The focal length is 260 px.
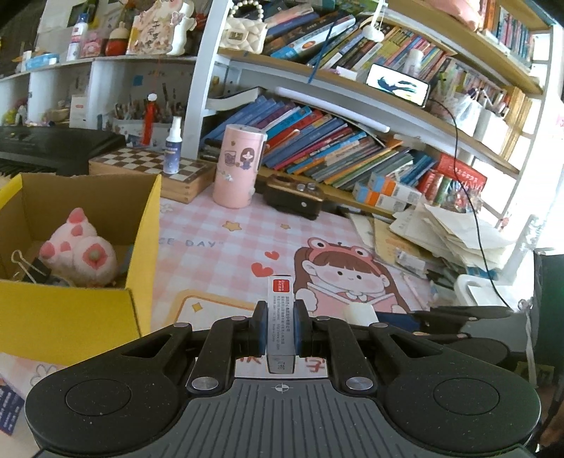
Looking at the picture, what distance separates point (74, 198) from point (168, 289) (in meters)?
0.189

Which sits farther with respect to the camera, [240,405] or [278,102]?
[278,102]

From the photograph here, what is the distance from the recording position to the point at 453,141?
0.631m

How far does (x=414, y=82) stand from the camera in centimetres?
48.5

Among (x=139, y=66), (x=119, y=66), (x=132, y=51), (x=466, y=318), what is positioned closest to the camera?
(x=466, y=318)

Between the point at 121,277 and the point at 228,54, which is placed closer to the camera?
the point at 121,277

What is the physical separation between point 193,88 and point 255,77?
290 millimetres

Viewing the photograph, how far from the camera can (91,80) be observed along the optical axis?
525 mm

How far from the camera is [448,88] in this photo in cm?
48.3

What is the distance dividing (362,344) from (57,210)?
1.340ft

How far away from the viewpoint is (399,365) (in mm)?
63

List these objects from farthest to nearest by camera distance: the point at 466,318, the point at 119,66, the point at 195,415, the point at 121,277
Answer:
1. the point at 119,66
2. the point at 121,277
3. the point at 466,318
4. the point at 195,415

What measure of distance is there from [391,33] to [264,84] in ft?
1.353

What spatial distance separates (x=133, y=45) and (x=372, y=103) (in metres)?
0.649

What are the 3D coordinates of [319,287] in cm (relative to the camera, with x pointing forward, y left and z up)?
(39.3, -5.4, -6.8)

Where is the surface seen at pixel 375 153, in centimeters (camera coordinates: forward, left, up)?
(64.5, -24.7, 23.7)

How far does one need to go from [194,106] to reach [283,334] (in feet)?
1.931

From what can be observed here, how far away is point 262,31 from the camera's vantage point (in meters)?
0.448

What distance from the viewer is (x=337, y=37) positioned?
49.8 cm

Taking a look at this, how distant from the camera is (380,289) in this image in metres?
0.428

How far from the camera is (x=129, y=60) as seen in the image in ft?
2.037

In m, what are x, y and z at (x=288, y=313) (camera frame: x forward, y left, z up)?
(0.117, -0.002, -0.032)

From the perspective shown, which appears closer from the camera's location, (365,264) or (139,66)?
(365,264)
